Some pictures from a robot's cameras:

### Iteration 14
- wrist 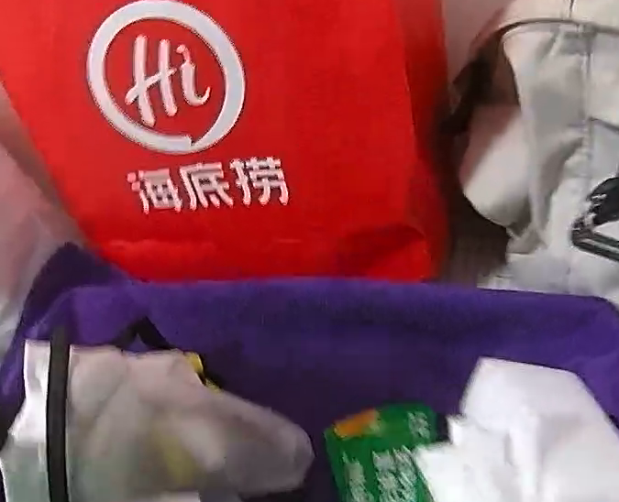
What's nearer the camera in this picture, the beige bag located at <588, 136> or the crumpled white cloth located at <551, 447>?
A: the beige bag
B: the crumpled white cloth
B
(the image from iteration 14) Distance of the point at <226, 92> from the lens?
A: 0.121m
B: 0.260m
B
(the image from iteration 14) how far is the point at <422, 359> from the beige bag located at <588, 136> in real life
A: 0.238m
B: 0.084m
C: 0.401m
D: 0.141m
D

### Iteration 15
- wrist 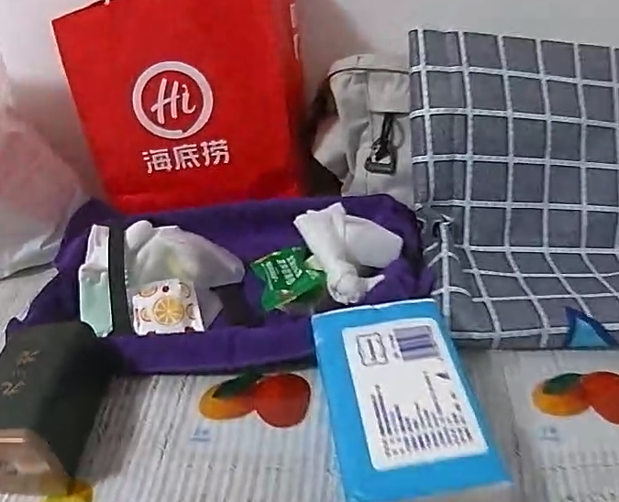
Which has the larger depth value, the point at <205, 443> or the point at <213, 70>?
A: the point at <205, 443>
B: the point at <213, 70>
B
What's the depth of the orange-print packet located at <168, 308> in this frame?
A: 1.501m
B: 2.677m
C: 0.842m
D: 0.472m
D
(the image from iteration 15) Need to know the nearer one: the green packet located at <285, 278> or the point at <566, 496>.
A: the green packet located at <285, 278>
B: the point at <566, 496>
B

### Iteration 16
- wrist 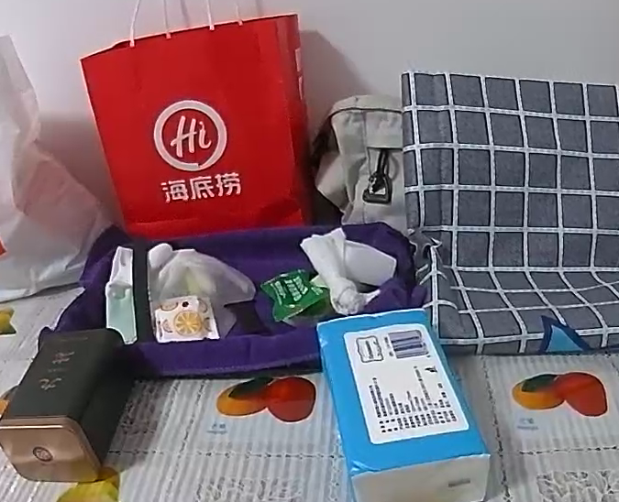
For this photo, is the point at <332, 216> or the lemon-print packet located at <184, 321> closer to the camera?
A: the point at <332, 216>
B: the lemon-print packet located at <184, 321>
B
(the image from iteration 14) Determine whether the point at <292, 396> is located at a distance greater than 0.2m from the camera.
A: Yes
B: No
A
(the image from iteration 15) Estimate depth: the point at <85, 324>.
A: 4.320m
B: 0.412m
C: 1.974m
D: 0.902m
B

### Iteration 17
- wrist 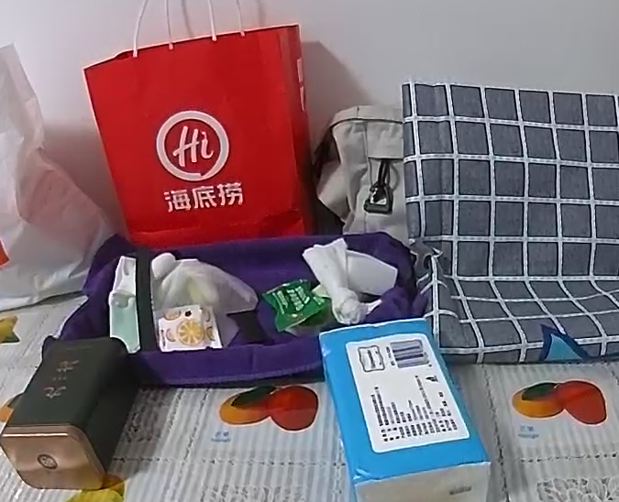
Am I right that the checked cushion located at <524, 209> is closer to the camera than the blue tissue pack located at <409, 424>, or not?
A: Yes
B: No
B
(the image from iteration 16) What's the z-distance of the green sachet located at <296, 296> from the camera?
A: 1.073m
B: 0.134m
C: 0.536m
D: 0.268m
C
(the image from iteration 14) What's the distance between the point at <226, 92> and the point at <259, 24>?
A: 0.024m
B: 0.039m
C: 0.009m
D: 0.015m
B
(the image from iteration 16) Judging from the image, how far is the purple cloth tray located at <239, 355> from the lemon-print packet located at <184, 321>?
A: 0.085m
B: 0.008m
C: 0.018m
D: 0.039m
A
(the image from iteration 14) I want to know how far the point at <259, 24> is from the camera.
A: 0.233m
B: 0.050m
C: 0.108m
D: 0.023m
A
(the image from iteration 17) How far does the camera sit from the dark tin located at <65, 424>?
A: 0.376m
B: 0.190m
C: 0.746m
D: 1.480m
A
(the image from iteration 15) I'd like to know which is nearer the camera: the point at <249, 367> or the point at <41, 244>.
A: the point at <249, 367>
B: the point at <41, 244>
A
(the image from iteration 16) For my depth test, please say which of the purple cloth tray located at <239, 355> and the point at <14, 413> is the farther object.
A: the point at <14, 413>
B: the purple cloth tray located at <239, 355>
B
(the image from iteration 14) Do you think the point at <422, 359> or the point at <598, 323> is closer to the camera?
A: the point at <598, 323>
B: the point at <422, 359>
A
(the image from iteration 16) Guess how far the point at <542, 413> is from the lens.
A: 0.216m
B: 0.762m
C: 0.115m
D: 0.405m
D
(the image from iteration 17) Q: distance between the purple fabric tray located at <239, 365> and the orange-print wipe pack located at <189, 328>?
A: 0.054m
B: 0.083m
B
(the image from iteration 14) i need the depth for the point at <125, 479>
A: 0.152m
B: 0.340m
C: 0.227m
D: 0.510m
C
